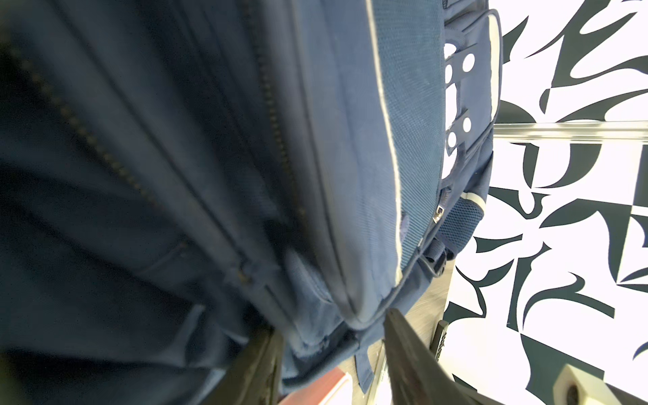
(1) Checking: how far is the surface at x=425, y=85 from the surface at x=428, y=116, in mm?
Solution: They're about 20 mm apart.
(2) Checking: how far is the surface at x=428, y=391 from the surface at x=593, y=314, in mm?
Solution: They're about 718 mm apart.
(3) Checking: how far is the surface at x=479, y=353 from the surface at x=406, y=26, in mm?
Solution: They're about 752 mm apart.
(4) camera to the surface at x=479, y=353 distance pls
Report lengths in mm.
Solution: Roughly 587 mm from the viewpoint.
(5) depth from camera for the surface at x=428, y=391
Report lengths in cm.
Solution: About 5.7 cm.
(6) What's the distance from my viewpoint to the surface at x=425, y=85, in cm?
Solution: Close to 13.4 cm.
